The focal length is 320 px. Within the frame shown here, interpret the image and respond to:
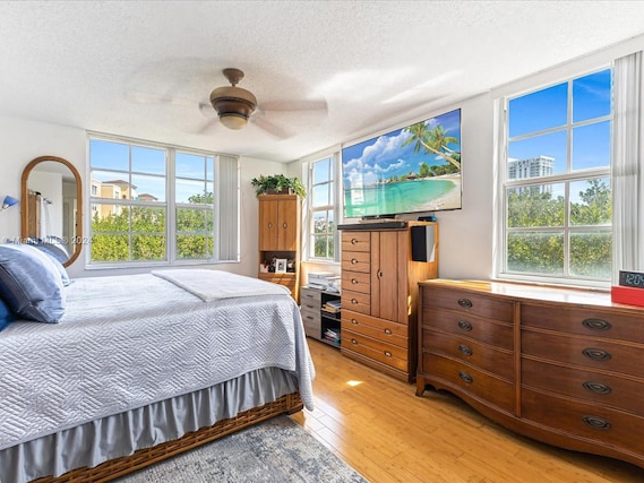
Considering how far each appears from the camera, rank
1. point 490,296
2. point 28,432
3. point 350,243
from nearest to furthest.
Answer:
1. point 28,432
2. point 490,296
3. point 350,243

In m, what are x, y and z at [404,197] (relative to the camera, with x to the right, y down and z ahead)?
(0.86, -0.46, 3.35)

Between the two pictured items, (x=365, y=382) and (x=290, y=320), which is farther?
(x=365, y=382)

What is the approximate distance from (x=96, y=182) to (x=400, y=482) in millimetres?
4364

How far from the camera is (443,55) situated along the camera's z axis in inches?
87.5

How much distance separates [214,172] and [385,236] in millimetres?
2936

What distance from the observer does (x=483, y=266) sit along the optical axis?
2803 millimetres

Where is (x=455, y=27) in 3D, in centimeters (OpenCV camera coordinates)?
(79, -128, 192)

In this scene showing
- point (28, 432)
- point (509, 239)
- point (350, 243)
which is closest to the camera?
point (28, 432)

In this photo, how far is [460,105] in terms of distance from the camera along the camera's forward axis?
2.95 m

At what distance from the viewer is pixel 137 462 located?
63.7 inches

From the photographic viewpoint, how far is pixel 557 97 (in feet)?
8.20

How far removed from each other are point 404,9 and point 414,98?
119 cm

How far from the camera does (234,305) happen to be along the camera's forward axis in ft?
6.42

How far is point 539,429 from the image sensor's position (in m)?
1.88

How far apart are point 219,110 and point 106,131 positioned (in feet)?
7.72

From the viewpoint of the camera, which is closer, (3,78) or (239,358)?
(239,358)

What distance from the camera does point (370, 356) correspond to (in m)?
3.10

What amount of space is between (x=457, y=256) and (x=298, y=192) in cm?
236

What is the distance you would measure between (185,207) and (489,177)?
378cm

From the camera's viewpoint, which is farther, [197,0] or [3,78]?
[3,78]

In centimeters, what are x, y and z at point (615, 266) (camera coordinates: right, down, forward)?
(191, 16, 214)

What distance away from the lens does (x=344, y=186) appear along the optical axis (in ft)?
13.4
